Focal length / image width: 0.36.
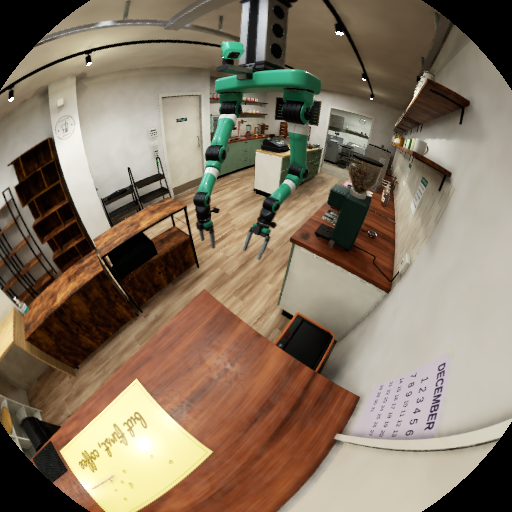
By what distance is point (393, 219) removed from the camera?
1451 mm

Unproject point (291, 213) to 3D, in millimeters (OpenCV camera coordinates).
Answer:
(613, -734, 3078)

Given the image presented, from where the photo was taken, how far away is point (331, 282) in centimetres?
111.0

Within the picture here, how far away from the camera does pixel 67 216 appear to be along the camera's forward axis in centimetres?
164.5

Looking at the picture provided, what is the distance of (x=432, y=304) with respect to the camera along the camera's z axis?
1.232ft

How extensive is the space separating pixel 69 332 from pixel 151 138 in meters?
3.008

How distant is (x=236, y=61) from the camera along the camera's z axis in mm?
1856

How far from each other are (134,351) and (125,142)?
291.2cm

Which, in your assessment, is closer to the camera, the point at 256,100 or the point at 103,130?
the point at 103,130

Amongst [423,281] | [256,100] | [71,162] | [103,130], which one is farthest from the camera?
[256,100]

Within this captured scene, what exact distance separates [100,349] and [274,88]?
240.2cm

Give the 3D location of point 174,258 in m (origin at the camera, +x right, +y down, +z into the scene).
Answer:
(-0.811, 0.025, 1.708)

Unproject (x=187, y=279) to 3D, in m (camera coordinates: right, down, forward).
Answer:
(-0.769, 0.264, 1.956)

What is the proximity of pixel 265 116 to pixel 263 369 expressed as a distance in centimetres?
669.7

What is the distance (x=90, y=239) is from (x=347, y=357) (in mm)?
3609

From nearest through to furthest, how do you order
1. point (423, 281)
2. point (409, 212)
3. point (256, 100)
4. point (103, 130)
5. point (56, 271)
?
point (423, 281) → point (409, 212) → point (103, 130) → point (56, 271) → point (256, 100)

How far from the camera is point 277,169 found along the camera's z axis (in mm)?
2982

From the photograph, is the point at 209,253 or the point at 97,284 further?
the point at 209,253

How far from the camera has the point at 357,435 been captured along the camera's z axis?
0.974ft

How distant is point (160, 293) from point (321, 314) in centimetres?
162.1

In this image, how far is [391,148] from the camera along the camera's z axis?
331.0 centimetres

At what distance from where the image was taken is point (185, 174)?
3374mm

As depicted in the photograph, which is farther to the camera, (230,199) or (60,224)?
(230,199)
